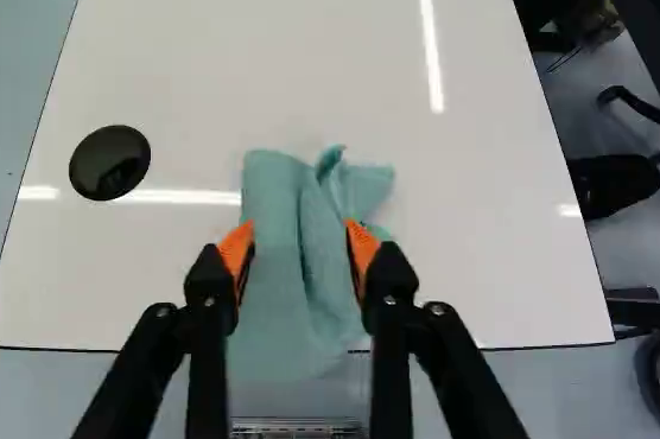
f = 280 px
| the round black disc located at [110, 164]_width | 90 millimeters |
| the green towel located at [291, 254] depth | 235 millimeters |
